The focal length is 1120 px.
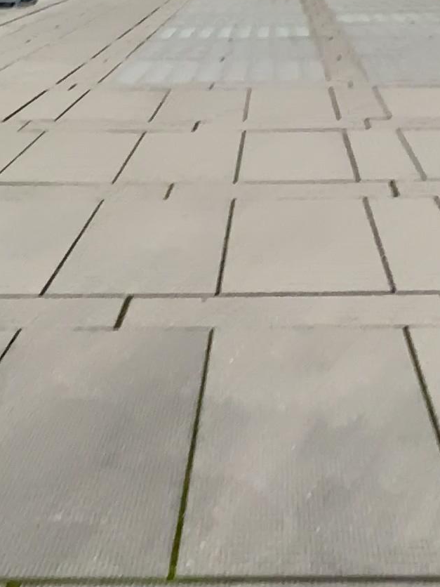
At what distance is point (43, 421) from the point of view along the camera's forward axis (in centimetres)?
355

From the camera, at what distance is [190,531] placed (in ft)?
9.60

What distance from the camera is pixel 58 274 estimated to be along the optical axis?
16.1 feet

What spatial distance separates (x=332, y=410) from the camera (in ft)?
11.8

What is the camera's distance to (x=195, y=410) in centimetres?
362

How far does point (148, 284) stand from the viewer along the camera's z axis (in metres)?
4.78

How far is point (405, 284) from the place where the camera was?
4.75 m

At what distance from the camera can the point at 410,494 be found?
3.06 metres
